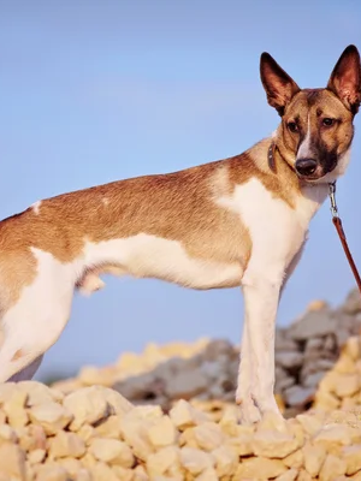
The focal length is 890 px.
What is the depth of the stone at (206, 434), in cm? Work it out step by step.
Edges: (181, 436), (225, 436)
Real size ≈ 23.3 cm
Apparent size = 225 - 181 = 44 px
Distance from the camera = focal length × real size / apparent size = 890 × 23.3 / 44 = 471.3 cm
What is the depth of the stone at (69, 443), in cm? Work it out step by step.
Edges: (48, 444), (85, 444)
Real size ≈ 18.5 cm
Apparent size = 85 - 48 = 37 px
Distance from the camera = focal length × real size / apparent size = 890 × 18.5 / 37 = 445.0 cm
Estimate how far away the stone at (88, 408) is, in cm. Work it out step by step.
Edges: (65, 408), (105, 395)
Real size ≈ 21.7 cm
Apparent size = √((105 - 65)² + (408 - 395)²) = 42 px
Distance from the camera = focal length × real size / apparent size = 890 × 21.7 / 42 = 459.8 cm
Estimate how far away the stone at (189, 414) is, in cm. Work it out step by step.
Edges: (176, 401), (207, 421)
Real size ≈ 19.8 cm
Apparent size = √((207 - 176)² + (421 - 401)²) = 37 px
Distance from the camera = focal length × real size / apparent size = 890 × 19.8 / 37 = 476.3 cm
